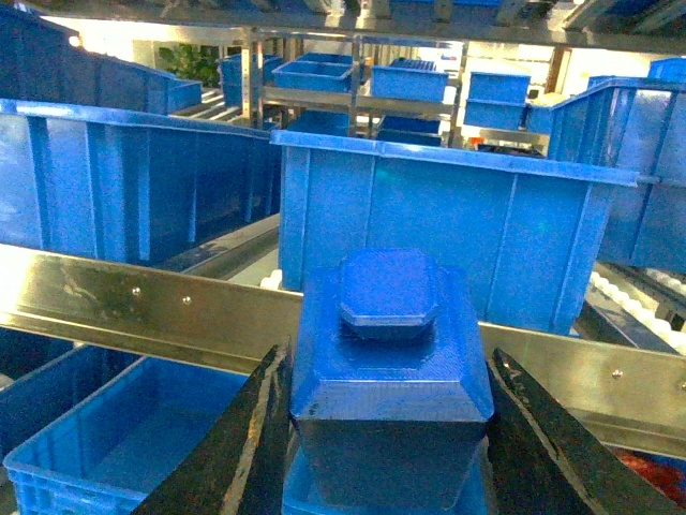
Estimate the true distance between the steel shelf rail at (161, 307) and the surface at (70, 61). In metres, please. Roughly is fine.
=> 0.80 m.
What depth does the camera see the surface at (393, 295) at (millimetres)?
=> 78 mm.
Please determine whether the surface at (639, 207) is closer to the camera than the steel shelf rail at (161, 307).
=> No.
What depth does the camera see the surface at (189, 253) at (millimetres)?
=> 540 mm.
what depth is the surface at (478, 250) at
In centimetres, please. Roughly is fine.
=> 42 cm.
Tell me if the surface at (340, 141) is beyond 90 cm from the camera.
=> No.
